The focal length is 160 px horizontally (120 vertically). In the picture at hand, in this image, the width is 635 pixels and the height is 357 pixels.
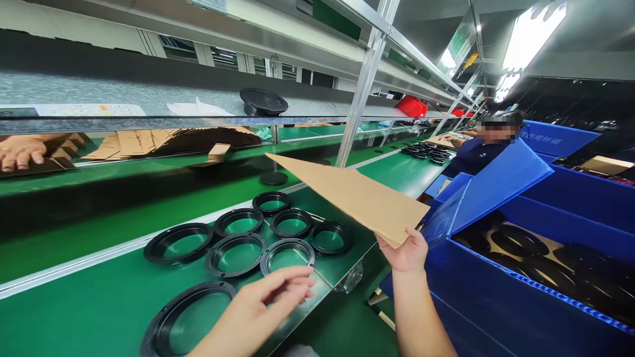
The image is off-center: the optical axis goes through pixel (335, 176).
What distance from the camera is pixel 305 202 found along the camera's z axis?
0.59 metres

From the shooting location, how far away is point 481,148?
1232mm

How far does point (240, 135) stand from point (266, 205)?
74.6 centimetres

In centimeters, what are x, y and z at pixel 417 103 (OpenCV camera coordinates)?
(62.9, -74.1, 120.8)

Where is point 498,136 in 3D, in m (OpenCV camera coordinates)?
(1.051, -0.341, 1.015)

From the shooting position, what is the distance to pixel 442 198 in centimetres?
85.8

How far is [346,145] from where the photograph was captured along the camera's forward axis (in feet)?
2.44

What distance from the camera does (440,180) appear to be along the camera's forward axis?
1134 millimetres

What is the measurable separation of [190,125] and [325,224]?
19.38 inches

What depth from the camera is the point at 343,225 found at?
48.0 centimetres

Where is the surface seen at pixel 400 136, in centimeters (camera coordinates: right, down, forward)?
(150.1, -124.4, 363.4)

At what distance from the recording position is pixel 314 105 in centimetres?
65.5

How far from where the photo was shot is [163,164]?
0.82m

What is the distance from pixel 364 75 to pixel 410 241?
2.228 ft

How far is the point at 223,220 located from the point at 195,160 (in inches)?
25.19

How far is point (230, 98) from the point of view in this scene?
450 millimetres
